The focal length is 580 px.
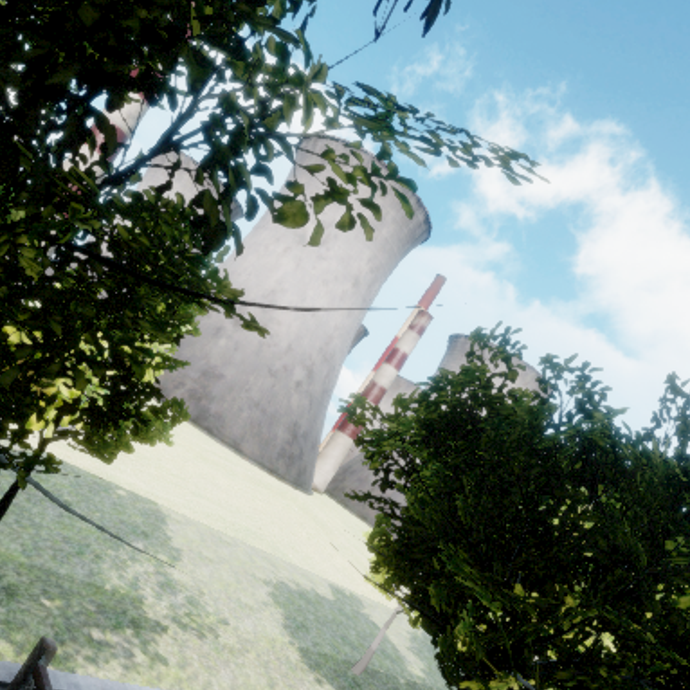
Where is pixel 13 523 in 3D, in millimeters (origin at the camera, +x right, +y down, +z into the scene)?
(-7968, 4282, 12703)

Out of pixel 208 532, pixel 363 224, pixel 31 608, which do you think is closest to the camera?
pixel 363 224

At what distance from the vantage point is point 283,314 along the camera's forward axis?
7884cm

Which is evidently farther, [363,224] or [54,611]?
[54,611]

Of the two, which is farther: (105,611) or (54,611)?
(105,611)

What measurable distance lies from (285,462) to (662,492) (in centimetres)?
6938

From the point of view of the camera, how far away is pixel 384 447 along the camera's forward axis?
39.3 feet

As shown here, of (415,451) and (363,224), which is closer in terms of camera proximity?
(363,224)

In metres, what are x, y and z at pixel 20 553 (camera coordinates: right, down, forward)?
(-7.11, 4.58, 11.52)

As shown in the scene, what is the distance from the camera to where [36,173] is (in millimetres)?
2846

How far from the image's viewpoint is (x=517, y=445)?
9.36m

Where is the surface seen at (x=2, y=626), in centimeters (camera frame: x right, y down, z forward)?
(-584, 479, 879)

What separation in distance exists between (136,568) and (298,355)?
64007 mm

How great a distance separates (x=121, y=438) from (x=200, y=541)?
461 inches

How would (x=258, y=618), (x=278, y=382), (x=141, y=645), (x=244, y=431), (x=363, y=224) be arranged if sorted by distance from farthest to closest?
1. (x=278, y=382)
2. (x=244, y=431)
3. (x=258, y=618)
4. (x=141, y=645)
5. (x=363, y=224)

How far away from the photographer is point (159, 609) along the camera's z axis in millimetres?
13345

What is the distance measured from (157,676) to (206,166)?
10.1 m

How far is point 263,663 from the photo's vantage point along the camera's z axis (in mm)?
14322

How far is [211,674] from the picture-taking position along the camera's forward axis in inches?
468

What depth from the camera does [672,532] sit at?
10.2 meters

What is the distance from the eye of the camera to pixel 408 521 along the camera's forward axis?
12.2m

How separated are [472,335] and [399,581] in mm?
5312

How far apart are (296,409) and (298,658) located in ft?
202
